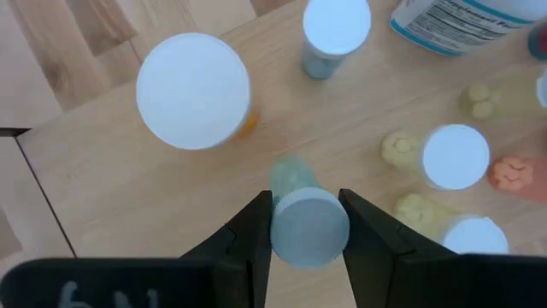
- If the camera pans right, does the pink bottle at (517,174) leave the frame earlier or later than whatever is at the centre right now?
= later
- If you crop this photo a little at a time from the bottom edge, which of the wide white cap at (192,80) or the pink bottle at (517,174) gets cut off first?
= the pink bottle
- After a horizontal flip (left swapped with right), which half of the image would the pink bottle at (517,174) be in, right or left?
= left
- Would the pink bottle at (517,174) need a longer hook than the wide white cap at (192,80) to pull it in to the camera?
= yes
